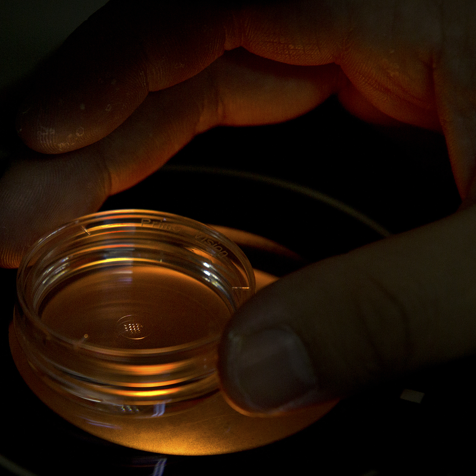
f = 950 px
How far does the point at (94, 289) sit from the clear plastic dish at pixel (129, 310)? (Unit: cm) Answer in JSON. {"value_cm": 0.9}
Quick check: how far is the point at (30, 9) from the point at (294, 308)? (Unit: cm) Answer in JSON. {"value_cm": 9.2}
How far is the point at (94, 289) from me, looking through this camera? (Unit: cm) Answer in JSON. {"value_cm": 15.0}
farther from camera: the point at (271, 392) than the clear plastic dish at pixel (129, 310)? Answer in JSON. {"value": false}
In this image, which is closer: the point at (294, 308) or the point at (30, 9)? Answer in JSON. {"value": "point at (294, 308)"}
